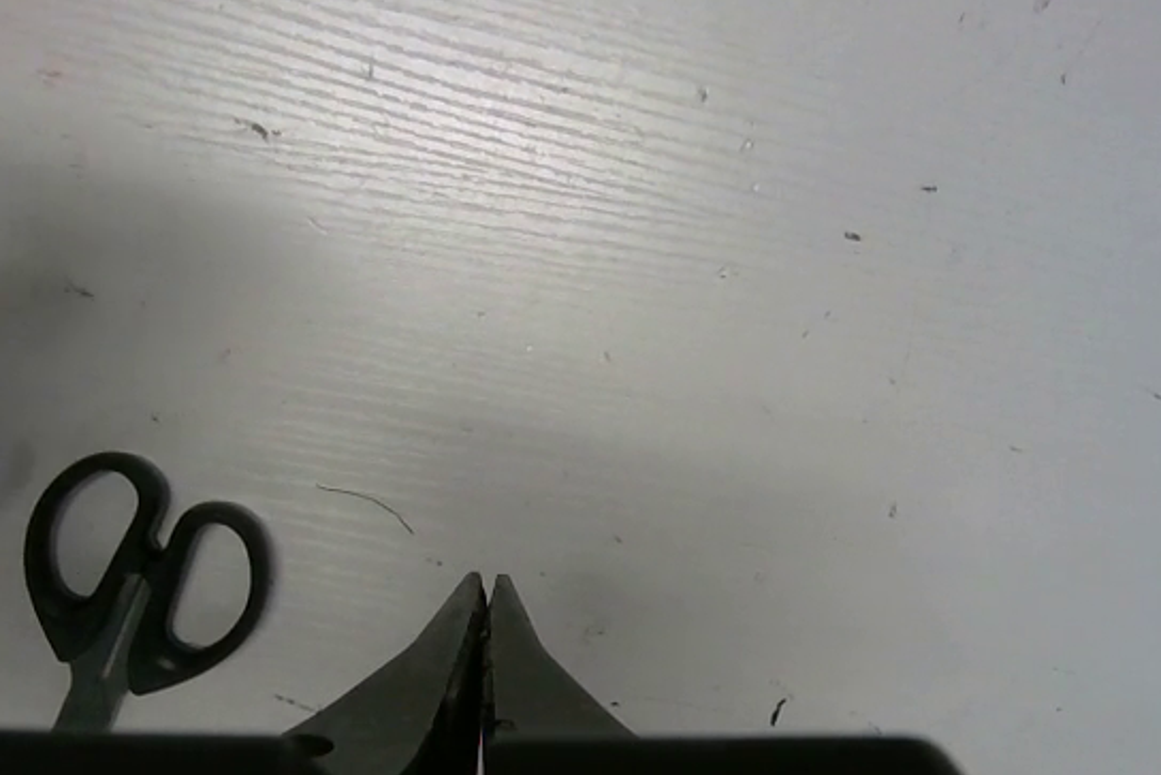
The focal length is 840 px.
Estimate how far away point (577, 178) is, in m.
0.208
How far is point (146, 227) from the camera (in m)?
0.210
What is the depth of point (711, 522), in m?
0.228
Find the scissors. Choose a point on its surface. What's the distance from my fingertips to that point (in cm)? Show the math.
Where the fingertips would meet: at (485, 595), depth ≈ 14.9 cm
Scissors: at (116, 637), depth ≈ 23.0 cm
Forward = object depth − fingertip depth = 23.0 − 14.9 = 8.1 cm
Right of the fingertips ≈ -10.6 cm
Down from the fingertips ≈ 2.1 cm
Distance = √(forward² + right² + down²) = √(8.1² + (-10.6)² + 2.1²) = 13.5 cm
